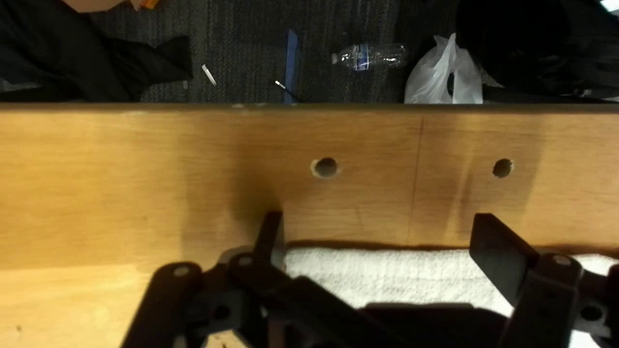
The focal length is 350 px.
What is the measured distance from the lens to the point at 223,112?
0.450 ft

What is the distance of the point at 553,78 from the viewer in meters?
0.70

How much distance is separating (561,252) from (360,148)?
0.386ft

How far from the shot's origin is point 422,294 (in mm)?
172

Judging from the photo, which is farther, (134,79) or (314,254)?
(134,79)

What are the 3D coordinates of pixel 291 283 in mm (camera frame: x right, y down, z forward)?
(-5, 29, 96)

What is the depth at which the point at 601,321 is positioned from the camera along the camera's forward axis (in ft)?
0.37

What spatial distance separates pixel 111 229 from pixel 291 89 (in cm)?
85.2

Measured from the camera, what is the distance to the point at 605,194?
0.17 meters

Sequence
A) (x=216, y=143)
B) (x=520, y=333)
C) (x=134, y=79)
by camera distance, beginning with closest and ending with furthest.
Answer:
(x=520, y=333) < (x=216, y=143) < (x=134, y=79)

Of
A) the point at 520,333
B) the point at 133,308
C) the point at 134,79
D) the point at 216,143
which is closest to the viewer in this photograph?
the point at 520,333

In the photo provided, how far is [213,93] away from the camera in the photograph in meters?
0.94

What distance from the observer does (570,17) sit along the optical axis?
645mm

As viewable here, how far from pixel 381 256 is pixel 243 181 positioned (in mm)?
71

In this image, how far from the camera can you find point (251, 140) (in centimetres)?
14.1

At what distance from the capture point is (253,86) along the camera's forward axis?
3.100 feet

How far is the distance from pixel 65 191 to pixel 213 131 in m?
0.06

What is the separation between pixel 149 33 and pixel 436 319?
978mm

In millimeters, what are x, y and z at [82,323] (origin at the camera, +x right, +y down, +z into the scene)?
(-104, 67, 162)

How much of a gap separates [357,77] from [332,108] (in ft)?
2.83

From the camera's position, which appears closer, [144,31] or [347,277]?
[347,277]

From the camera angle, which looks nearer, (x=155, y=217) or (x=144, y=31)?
(x=155, y=217)

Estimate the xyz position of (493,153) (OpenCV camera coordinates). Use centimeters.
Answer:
(7.8, -1.0, 15.2)
